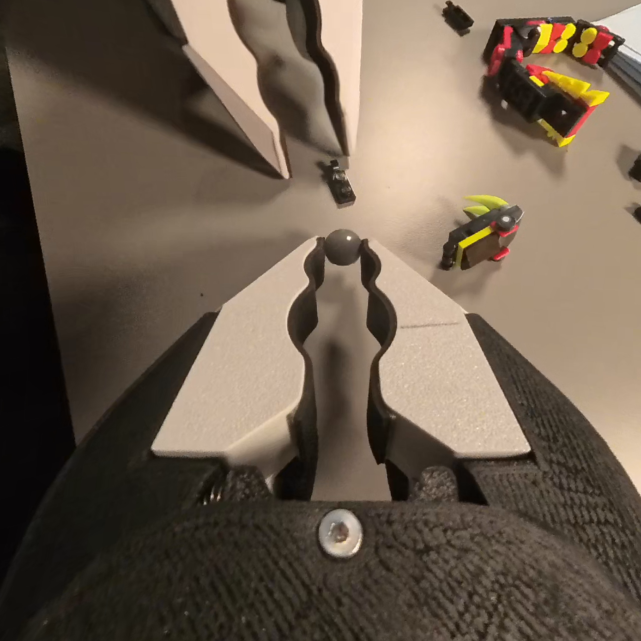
Tell me if the surface at (x=540, y=125) is nearer to the camera than 0.4 m. (yes/no) -> Yes
Estimate depth: the small dark grey ball located at (x=341, y=247). Use metres. -> 0.143 m
Of the surface at (x=196, y=270) and the surface at (x=475, y=324), which is a longer way from the camera? -> The surface at (x=196, y=270)
What is the direct line distance between the small dark grey ball located at (x=341, y=247) and the surface at (x=117, y=103), in metres? -> 0.144 m
Is the surface at (x=178, y=376) more distant from the camera than 0.2 m? (yes/no) -> No
At what distance from the camera does the surface at (x=117, y=103) appear, in metres? -> 0.183 m
